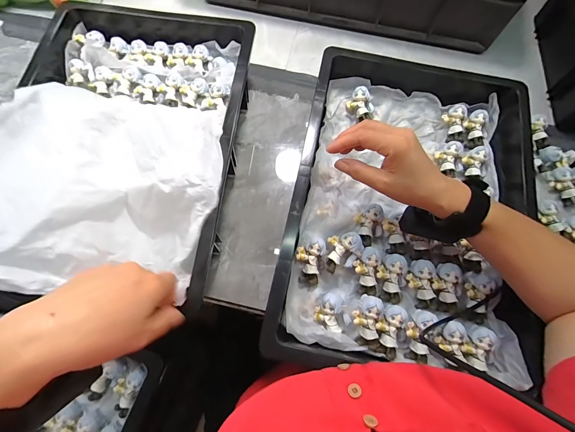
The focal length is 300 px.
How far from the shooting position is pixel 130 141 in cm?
35.8

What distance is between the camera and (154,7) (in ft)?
1.86

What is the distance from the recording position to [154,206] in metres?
0.33

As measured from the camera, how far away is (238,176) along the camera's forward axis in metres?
0.46

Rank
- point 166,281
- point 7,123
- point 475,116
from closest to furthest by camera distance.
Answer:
1. point 166,281
2. point 7,123
3. point 475,116

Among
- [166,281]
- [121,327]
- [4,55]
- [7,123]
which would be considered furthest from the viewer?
[4,55]

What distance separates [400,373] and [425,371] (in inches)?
0.89

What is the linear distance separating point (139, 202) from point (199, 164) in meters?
0.08

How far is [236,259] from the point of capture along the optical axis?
0.42m

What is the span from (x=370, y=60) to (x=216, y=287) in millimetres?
400

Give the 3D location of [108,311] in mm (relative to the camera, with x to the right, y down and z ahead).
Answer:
(-120, 65, 199)

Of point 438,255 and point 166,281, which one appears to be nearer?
point 166,281

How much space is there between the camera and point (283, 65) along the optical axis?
0.53m

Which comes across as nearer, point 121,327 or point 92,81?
point 121,327

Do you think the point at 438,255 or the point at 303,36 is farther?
the point at 303,36

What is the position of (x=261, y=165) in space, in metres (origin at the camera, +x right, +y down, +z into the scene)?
(-0.042, -0.080, 0.471)

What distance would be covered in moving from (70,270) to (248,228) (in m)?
0.22

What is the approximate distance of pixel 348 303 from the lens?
1.261ft

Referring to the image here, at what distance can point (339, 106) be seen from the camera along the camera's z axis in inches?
18.59

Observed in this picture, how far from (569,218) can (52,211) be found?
61.6cm

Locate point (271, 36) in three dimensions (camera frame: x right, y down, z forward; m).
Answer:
(-0.029, -0.332, 0.545)

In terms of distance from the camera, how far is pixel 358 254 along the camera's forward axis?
0.38 metres
